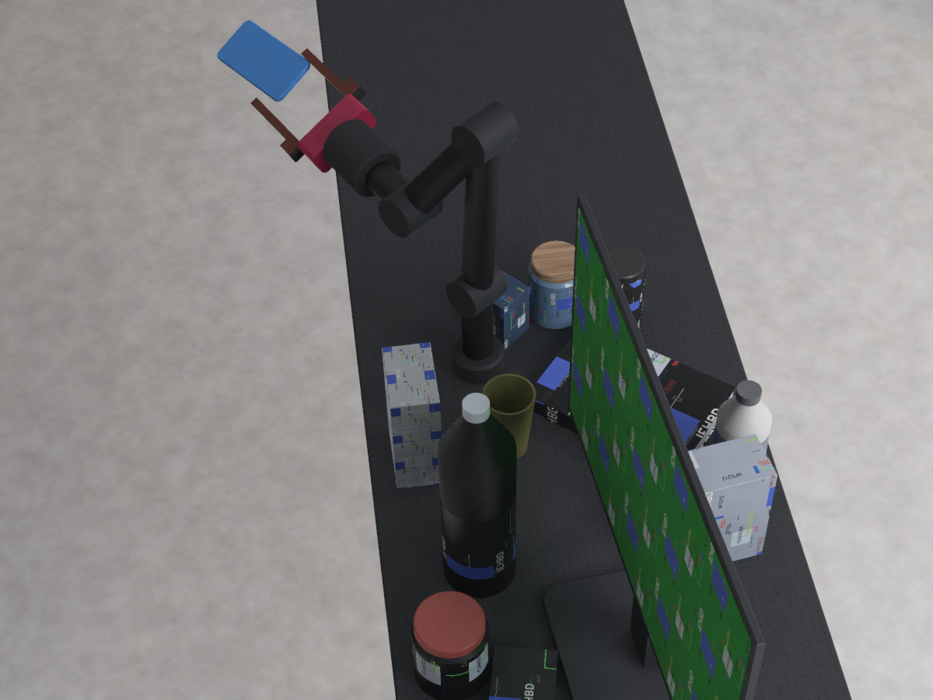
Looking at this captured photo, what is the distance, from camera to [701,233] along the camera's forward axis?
11.967 ft

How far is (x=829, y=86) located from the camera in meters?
3.983

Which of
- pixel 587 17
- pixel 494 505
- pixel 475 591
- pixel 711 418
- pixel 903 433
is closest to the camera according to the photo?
pixel 494 505

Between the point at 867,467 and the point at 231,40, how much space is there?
1635mm

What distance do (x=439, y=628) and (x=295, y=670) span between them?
1.192m

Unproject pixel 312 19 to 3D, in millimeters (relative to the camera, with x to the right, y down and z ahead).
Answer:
(-398, -856, 4203)

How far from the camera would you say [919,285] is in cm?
352.7

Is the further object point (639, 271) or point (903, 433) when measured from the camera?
point (903, 433)

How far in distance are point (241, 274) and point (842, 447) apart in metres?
1.347

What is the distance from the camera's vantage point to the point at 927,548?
10.067 feet

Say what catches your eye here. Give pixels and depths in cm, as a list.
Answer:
- jar (551, 284): 216.6 cm

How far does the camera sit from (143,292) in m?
3.559

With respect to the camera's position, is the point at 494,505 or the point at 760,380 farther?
the point at 760,380

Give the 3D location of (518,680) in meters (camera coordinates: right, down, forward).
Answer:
(0.059, 0.374, 1.837)

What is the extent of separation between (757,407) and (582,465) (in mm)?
252

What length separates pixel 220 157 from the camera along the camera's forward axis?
151.60 inches

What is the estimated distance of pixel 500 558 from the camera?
189.5cm

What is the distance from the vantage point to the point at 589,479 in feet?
6.755
